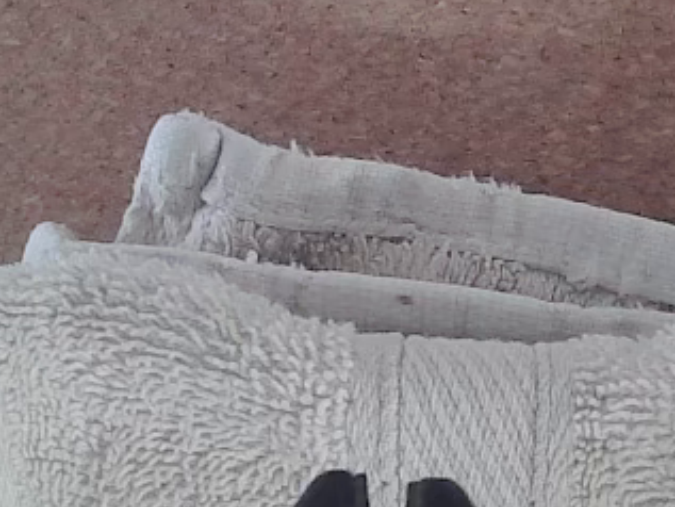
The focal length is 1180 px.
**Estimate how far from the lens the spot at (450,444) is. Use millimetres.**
About 139 mm.

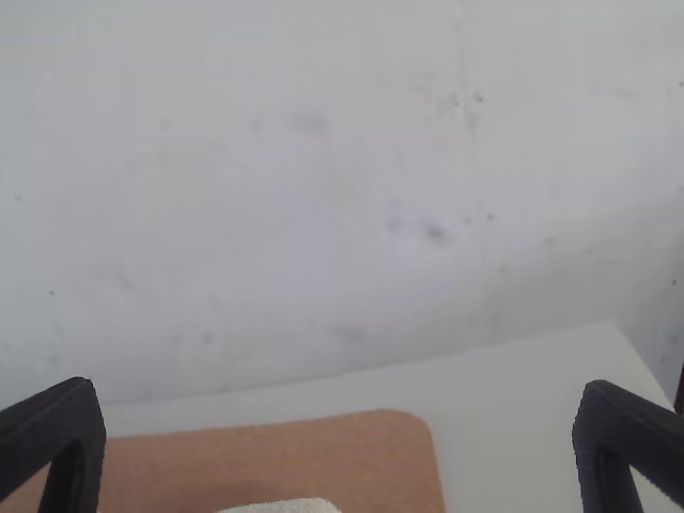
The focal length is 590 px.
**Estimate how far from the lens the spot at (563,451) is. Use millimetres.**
About 383 mm.

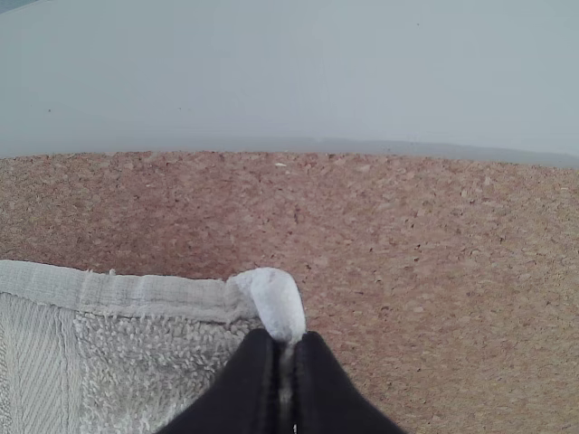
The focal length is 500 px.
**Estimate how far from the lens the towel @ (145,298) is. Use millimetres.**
About 108 mm.

